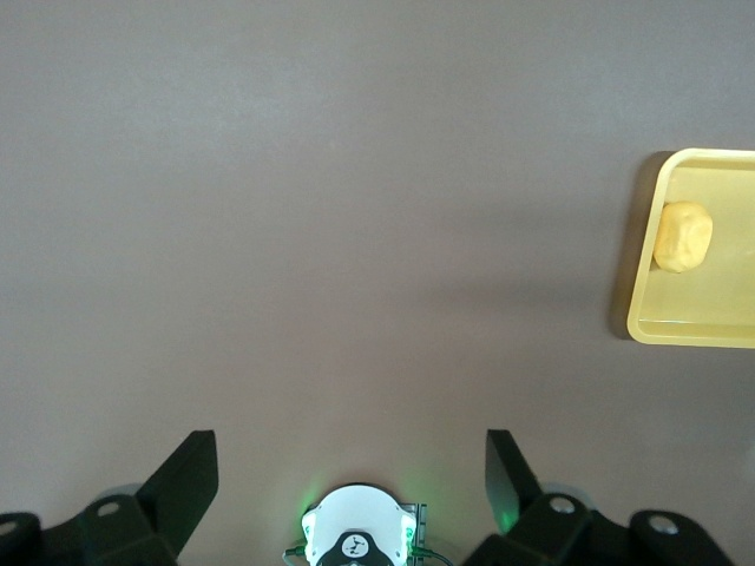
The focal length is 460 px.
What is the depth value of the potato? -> 56.5 cm
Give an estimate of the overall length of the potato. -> 9.1 cm
